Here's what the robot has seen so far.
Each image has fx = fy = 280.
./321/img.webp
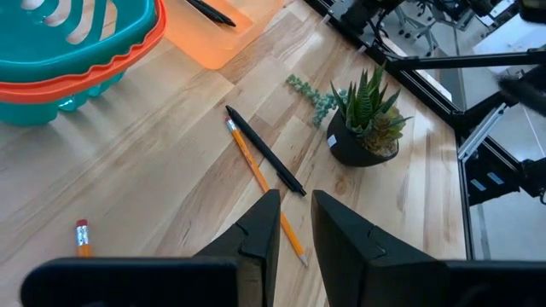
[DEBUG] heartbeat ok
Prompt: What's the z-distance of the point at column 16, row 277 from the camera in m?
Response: Maybe 0.185 m.

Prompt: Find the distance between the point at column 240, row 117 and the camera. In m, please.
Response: Maybe 0.352 m.

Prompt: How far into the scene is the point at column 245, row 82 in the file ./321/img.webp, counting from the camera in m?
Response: Around 0.400 m.

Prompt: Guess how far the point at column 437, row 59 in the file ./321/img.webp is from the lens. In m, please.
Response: I'd say 0.615 m.

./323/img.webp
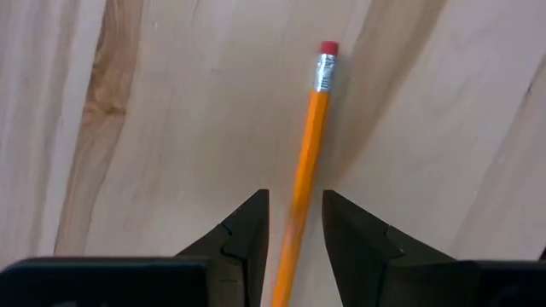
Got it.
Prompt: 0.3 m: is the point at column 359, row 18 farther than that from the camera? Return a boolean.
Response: false

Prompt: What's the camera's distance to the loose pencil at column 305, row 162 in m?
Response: 0.117 m.

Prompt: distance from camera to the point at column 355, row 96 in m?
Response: 0.124 m from the camera.

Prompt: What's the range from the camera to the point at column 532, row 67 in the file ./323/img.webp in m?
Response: The point at column 532, row 67 in the file ./323/img.webp sits about 0.128 m away.

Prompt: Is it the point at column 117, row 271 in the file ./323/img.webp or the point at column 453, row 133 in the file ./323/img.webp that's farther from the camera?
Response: That would be the point at column 453, row 133 in the file ./323/img.webp.

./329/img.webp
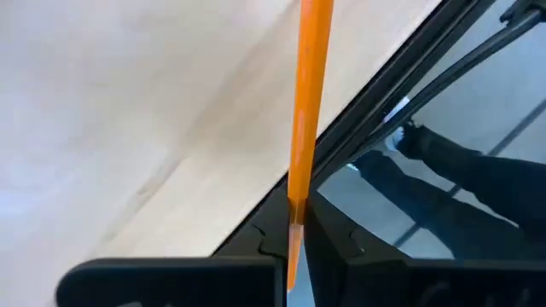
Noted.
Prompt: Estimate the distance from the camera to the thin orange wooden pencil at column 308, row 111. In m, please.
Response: Maybe 0.080 m.

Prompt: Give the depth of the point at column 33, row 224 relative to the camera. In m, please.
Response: I'd say 0.126 m.

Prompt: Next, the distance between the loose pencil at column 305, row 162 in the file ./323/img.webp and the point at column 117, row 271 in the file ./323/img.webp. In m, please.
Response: Roughly 0.090 m.

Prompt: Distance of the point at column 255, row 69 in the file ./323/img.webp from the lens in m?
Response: Approximately 0.117 m.

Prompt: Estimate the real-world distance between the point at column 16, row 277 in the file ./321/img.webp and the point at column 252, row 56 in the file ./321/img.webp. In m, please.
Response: Estimated: 0.377 m.

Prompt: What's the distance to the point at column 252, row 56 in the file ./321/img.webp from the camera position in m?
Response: Close to 0.440 m.

